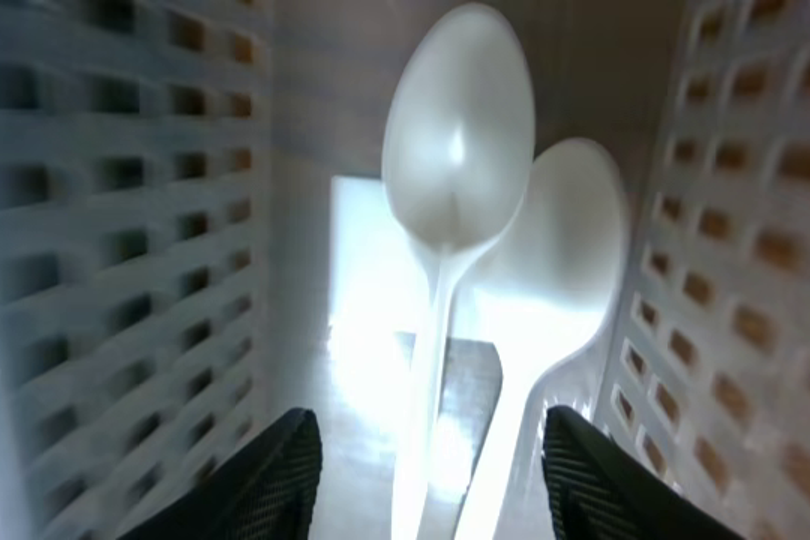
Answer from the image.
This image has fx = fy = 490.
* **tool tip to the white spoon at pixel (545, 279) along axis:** 53 mm.
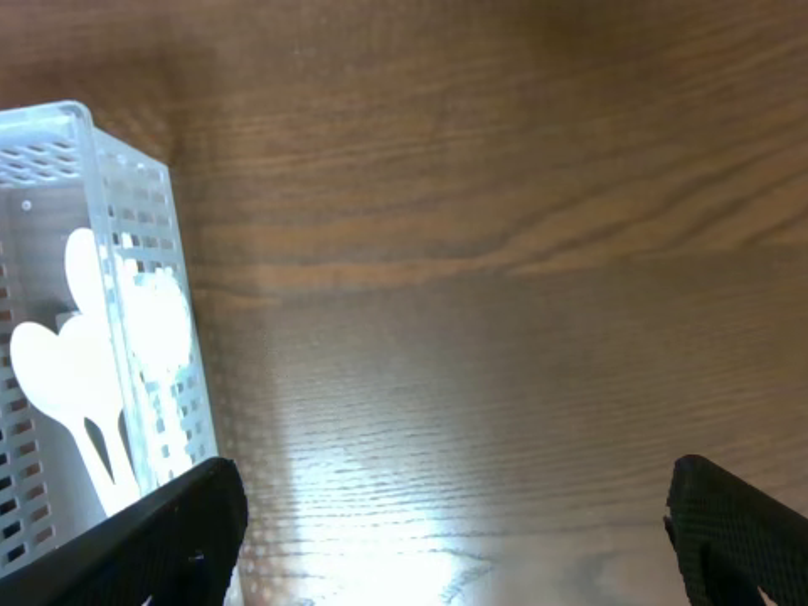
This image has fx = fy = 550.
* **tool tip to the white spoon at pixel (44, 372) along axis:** 199 mm.
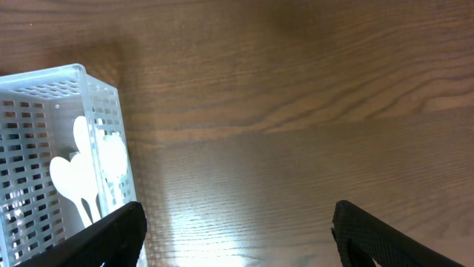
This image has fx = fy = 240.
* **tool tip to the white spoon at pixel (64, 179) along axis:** 196 mm.
